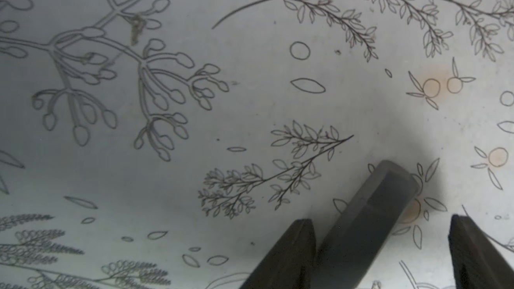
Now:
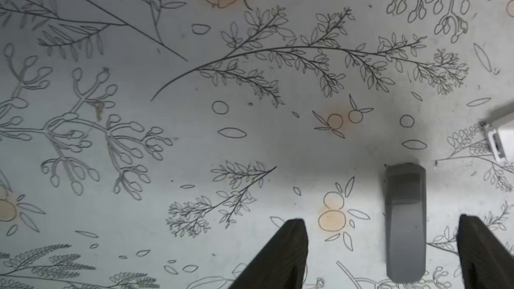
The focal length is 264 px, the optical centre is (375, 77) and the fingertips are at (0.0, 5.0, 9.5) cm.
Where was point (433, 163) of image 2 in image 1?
out of view
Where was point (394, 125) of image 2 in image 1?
[493, 101]
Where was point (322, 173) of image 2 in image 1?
[404, 150]
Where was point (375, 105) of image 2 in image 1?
[478, 75]
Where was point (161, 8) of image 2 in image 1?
out of view
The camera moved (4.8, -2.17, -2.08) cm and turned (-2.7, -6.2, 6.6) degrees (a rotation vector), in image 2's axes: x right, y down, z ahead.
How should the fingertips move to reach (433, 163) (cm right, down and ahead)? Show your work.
Same point in image 1: out of view, so can't triangulate
Estimated depth ≈ 12.1 cm
Right of the camera ≈ 2.7 cm
Down from the camera ≈ 3.7 cm
Offset = (right, down, depth) - fingertips = (2.7, 3.7, 12.1) - (0.0, 5.0, 9.5) = (2.7, -1.3, 2.6) cm
If I closed now, would that point be between the fingertips? no
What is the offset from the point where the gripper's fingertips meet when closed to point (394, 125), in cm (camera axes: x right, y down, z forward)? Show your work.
Same point in image 1: (493, 101)
Lens distortion: small
Corrected for the turn = (493, 101) rotated by (2.7, 6.2, -6.6) degrees = (530, 73)
Disparity in x = 530 - 394 = 136 px
Pixels from centre = 530 - 375 = 155 px
Depth = (focal length × move right - pixels from centre × move ahead) / disparity = (264 × 4.8 - 155 × (-2.08)) / 136 = (1267.2 - (-322.4)) / 136 = 1589.6 / 136 = 11.7 cm
Right of the camera = (x - centre x) × depth / focal length = (394 - 375) × 11.7 / 264 = 0.8 cm
Down from the camera = (y - centre y) × depth / focal length = (125 - 77) × 11.7 / 264 = 2.1 cm
Offset = (right, down, depth) - fingertips = (0.8, 2.1, 11.7) - (0.0, 5.0, 9.5) = (0.8, -2.9, 2.2) cm
If I closed now, would that point be between the fingertips? no
